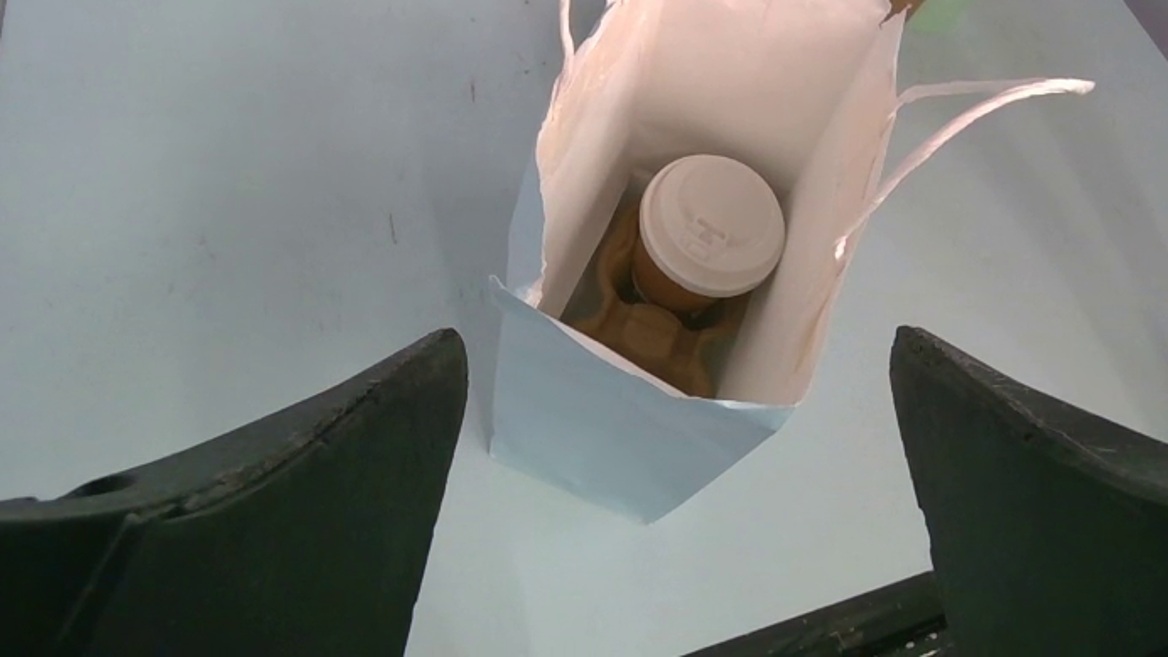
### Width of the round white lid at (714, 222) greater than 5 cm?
yes

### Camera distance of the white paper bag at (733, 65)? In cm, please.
40.3

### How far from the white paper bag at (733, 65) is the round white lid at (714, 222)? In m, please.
0.090

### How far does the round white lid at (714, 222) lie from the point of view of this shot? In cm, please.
42.7

